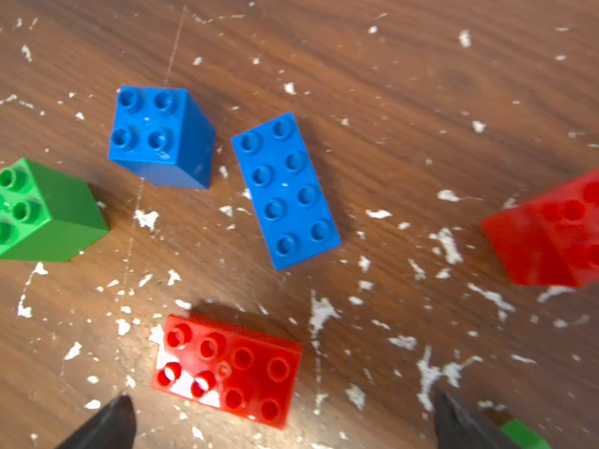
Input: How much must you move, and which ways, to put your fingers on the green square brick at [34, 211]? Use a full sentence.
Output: The TCP reaches the green square brick at [34, 211] after a tool-frame translation of 11 centimetres left, 4 centimetres up and 6 centimetres forward.
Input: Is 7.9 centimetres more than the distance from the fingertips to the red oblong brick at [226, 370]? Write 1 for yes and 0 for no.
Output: 1
